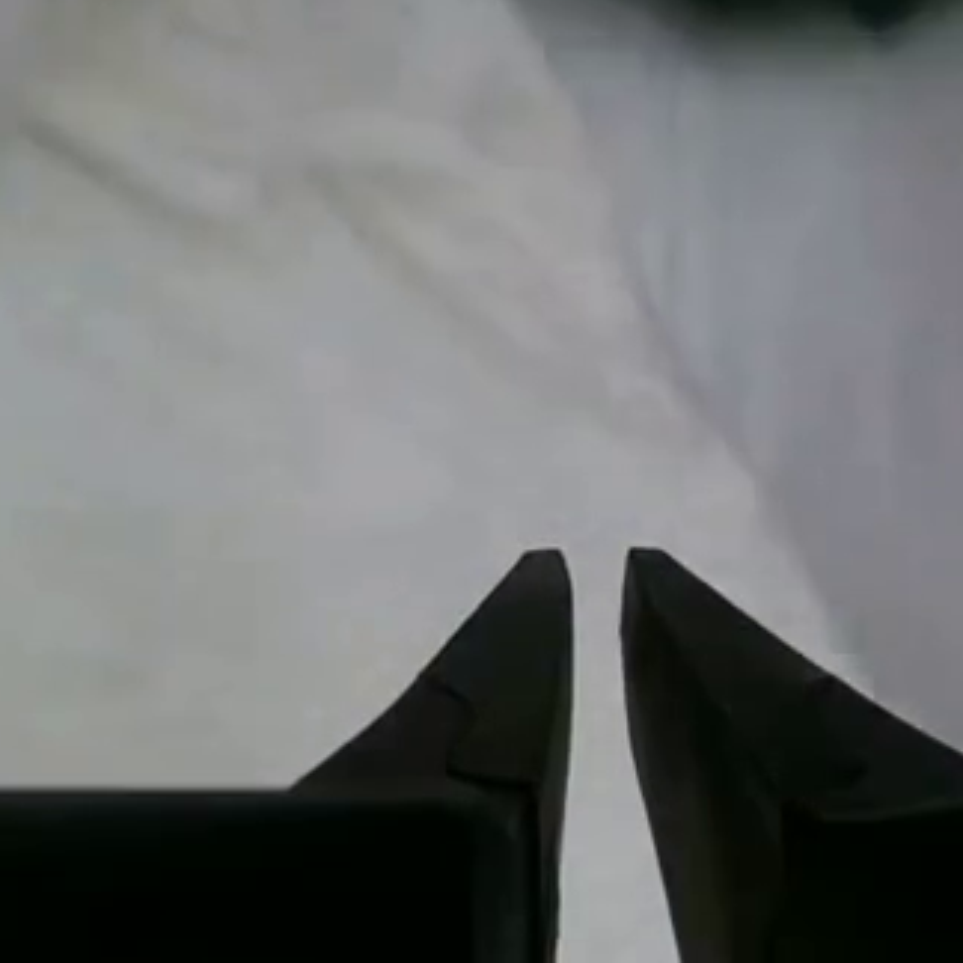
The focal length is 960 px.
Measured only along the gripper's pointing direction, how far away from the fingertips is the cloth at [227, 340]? 19.3 centimetres.
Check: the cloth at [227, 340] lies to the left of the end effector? Yes.
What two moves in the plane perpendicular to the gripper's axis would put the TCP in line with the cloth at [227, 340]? 9.7 centimetres to the left; 2.3 centimetres down.
